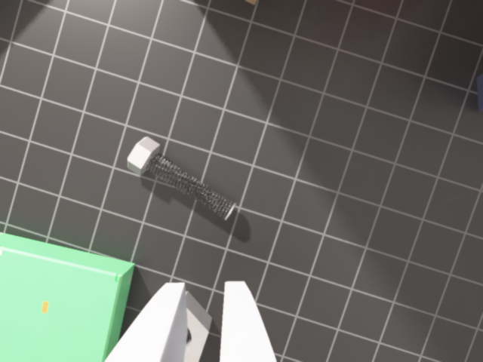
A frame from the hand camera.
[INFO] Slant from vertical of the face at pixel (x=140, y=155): 90 degrees
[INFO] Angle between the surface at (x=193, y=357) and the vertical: 90 degrees
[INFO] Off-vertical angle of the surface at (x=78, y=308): 90 degrees
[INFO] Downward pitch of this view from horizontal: 86 degrees
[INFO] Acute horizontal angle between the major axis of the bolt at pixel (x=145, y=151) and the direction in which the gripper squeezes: 34 degrees
